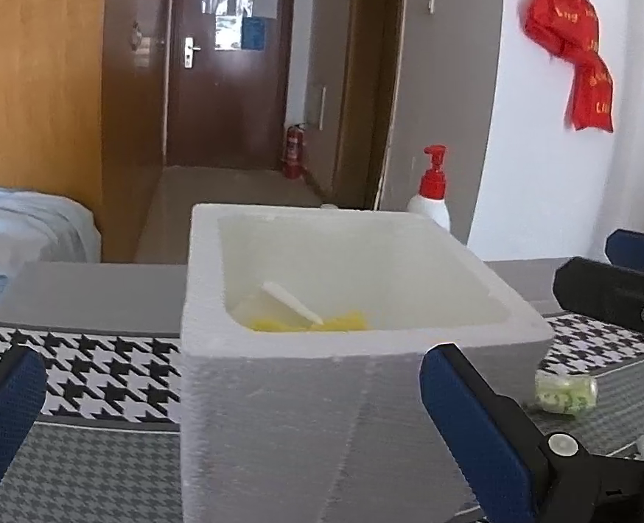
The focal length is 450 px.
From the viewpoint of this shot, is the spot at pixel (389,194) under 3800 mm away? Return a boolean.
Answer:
true
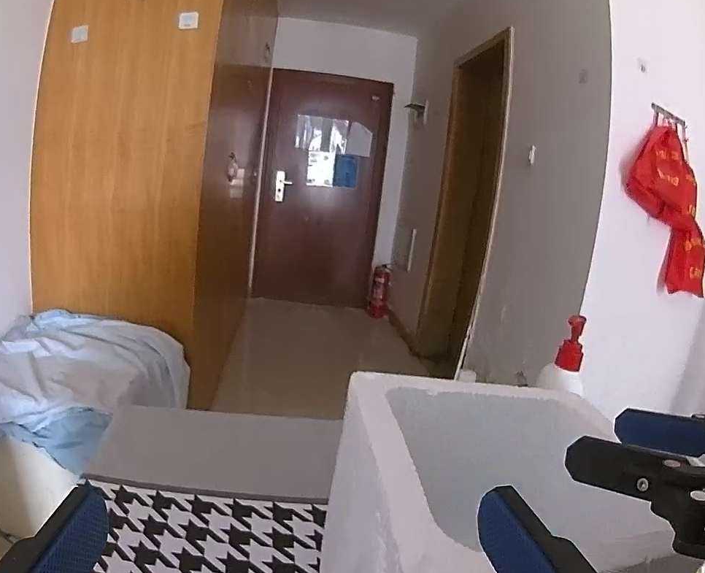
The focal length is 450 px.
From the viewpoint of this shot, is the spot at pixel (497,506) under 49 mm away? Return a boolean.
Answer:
false
